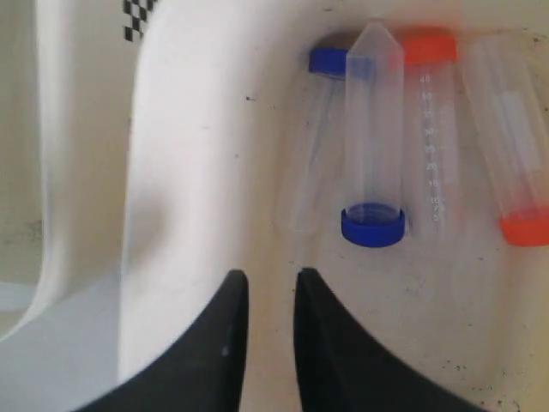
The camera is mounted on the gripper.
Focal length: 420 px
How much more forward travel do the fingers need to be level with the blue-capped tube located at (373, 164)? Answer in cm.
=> 13.1 centimeters
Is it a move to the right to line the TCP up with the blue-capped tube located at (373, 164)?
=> Yes
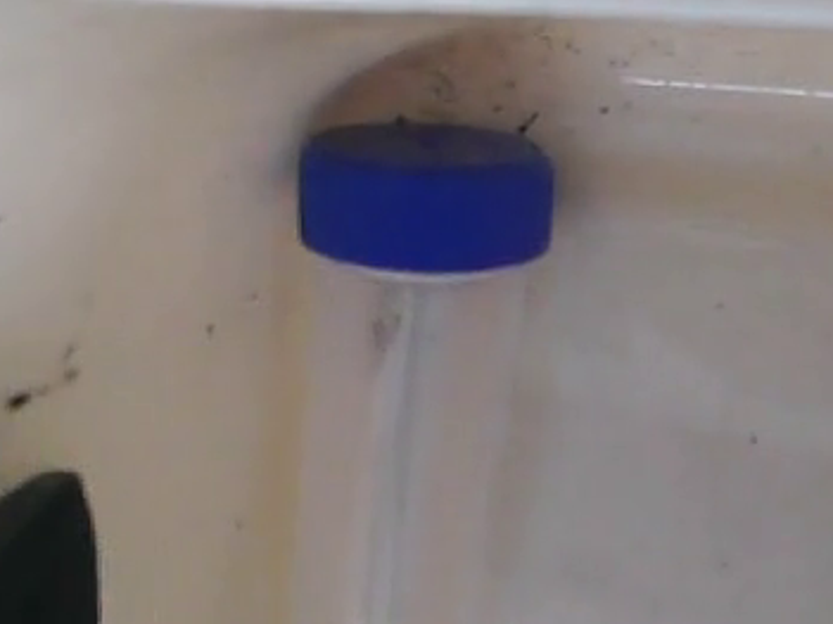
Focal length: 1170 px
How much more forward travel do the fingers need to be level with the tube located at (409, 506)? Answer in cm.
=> 5.0 centimeters
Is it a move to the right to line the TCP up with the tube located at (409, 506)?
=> No
